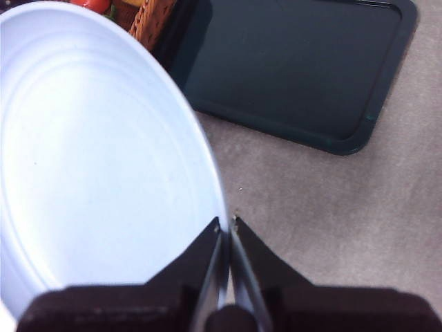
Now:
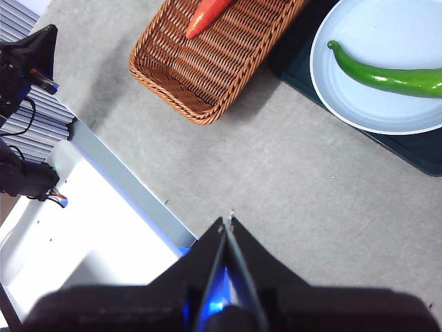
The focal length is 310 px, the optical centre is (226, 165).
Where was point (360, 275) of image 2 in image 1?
hidden
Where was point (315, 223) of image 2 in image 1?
hidden
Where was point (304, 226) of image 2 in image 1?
hidden
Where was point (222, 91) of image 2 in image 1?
hidden
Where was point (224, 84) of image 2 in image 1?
hidden
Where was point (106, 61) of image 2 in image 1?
out of view
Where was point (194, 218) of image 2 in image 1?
hidden
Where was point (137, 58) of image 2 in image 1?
out of view
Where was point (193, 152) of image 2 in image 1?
hidden
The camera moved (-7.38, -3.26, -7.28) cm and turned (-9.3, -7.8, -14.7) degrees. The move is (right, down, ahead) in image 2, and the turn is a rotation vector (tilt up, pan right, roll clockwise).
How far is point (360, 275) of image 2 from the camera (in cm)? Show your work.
Same point in image 1: hidden, so can't triangulate
Depth: about 34.8 cm
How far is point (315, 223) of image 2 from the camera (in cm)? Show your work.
Same point in image 1: hidden, so can't triangulate
Depth: about 37.8 cm
